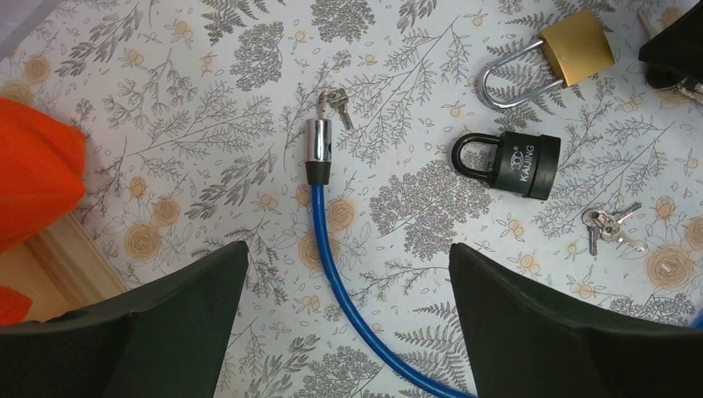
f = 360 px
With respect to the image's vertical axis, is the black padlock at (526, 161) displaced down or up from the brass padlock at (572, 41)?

Down.

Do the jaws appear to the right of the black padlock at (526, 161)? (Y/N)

N.

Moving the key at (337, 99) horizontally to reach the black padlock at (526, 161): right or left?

Right.

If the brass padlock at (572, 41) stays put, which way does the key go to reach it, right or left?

Right.

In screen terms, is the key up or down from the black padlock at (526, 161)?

Up.

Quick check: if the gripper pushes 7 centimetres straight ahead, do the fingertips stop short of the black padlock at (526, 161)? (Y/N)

Y.

